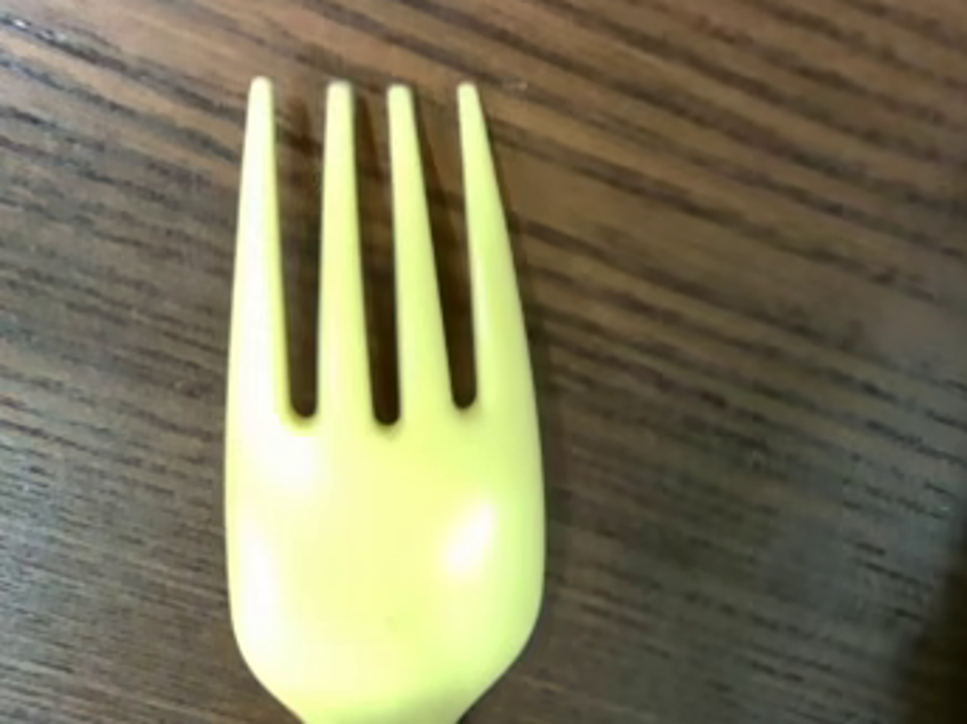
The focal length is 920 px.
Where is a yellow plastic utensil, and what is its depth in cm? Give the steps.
Location: (382, 511)
Opposite edges: (226, 539), (542, 539)
Span in pixels = 542 - 226 = 316 px
Physical span ~ 2.8 cm
Depth = focal length * physical span / span in pixels = 920 * 2.8 / 316 = 8.2 cm
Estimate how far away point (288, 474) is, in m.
0.08
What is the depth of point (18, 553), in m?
0.09
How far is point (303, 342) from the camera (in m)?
0.08
